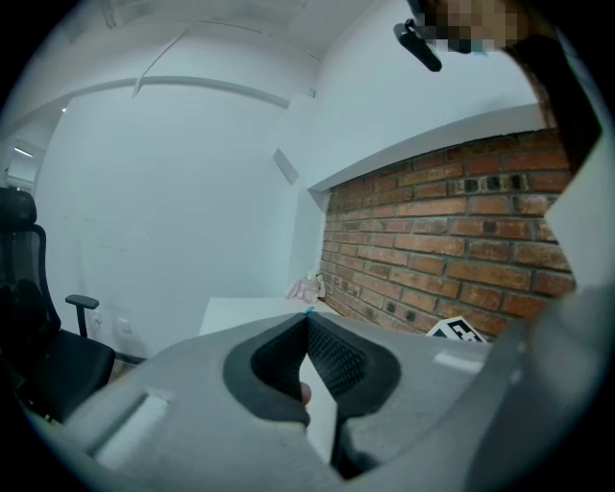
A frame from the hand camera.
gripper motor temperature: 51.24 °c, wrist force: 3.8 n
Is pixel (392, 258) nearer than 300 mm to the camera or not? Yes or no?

no

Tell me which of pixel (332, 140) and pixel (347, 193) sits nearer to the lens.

pixel (332, 140)

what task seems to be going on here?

hard to tell, maybe someone handling a hand-held gripper

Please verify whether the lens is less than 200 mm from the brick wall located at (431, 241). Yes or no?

no

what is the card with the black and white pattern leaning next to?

the brick wall

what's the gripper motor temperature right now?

the gripper motor is at 51.24 °c.

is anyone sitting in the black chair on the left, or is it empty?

the black chair is empty.

